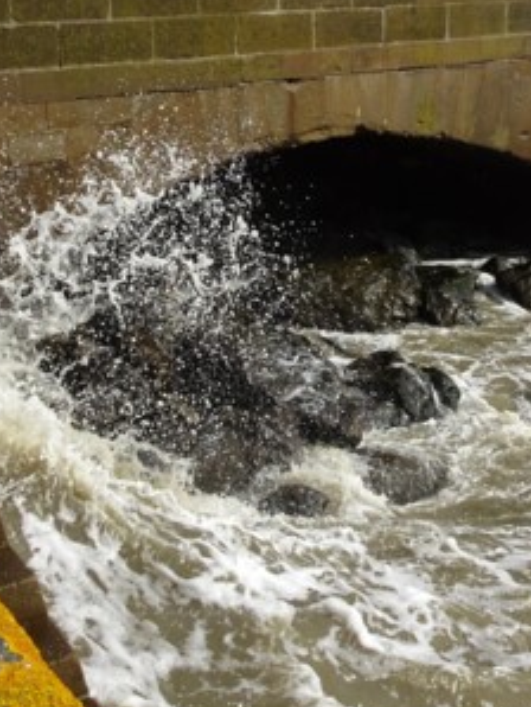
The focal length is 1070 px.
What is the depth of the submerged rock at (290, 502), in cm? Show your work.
Edges: (260, 500), (329, 503)
True size ≈ 32.3 cm
Size in pixels = √((329 − 260)² + (503 − 500)²) = 69 px
Depth = focal length × true size / size in pixels = 1070 × 32.3 / 69 = 500.9 cm
